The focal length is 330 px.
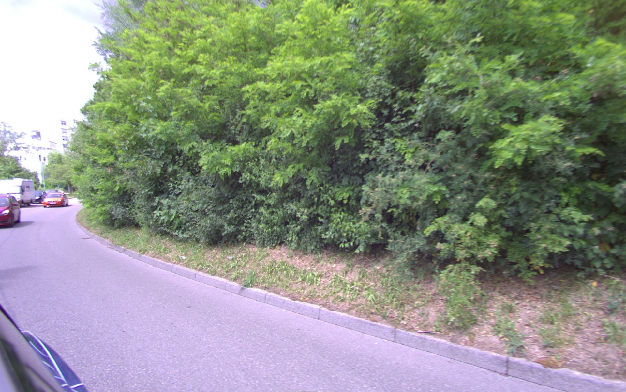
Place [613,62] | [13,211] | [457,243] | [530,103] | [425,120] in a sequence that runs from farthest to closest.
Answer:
[13,211] > [425,120] > [457,243] > [530,103] > [613,62]

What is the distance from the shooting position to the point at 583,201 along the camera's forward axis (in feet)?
9.86

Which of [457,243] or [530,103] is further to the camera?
[457,243]

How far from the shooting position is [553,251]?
2880mm

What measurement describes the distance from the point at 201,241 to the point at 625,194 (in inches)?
281

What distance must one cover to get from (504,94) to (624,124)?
935 mm

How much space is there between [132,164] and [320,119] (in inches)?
258

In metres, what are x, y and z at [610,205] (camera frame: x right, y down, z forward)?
(2.84, 0.10, 3.05)

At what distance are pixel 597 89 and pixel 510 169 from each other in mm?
908

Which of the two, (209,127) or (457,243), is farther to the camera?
(209,127)

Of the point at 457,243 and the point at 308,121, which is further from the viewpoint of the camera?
the point at 308,121

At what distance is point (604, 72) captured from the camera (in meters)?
2.60

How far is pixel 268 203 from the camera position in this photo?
5949 millimetres

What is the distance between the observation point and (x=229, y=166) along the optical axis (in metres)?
6.08

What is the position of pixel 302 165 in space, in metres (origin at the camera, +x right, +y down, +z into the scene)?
(-0.09, -0.43, 4.93)

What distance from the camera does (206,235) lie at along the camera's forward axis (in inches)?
267

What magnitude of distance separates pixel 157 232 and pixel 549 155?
903 centimetres

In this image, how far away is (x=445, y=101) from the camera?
329 cm

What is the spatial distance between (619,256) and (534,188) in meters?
1.01

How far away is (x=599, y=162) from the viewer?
271 cm

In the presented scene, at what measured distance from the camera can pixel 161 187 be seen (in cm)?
843

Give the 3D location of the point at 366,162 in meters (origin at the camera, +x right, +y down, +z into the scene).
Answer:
(0.77, -0.41, 4.27)

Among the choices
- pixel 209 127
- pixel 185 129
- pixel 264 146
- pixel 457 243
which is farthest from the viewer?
pixel 185 129
